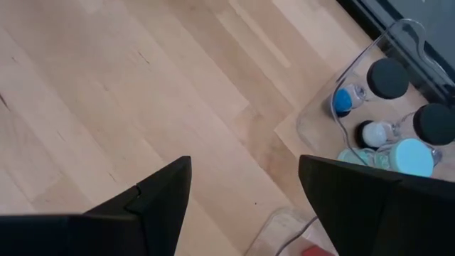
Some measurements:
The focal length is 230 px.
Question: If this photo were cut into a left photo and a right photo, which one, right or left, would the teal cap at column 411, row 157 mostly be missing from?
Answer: Left

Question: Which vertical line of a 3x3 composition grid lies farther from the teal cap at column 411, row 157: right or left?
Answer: Left

